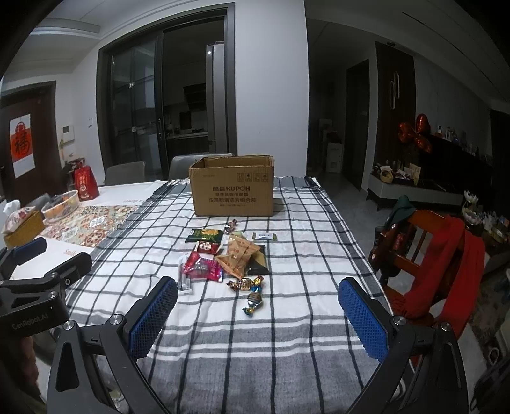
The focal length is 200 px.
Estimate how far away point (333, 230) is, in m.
0.498
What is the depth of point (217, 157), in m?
0.627
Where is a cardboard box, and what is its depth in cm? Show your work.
Position in the image: (227, 186)
Endpoints: (191, 185), (273, 185)
Size in the image = 273 - 191 = 82 px
True size ~ 22.8 cm
Distance from the camera = focal length * true size / size in the image = 200 * 22.8 / 82 = 55.6 cm
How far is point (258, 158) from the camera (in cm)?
62.1
